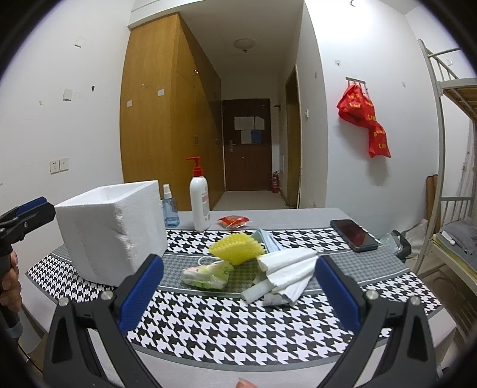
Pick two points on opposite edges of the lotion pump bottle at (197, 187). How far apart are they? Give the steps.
True size ~ 20.2 cm
Edges: (195, 156), (202, 231)
Size in the image = sqrt((202 - 195)**2 + (231 - 156)**2) = 75 px
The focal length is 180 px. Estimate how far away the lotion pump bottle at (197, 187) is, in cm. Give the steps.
Depth = focal length * true size / size in the image = 180 * 20.2 / 75 = 48.5 cm
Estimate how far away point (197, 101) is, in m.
2.03
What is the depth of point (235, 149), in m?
3.89
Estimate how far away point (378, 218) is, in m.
1.34
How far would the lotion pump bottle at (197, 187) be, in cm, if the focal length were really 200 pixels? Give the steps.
Depth = focal length * true size / size in the image = 200 * 20.2 / 75 = 53.9 cm
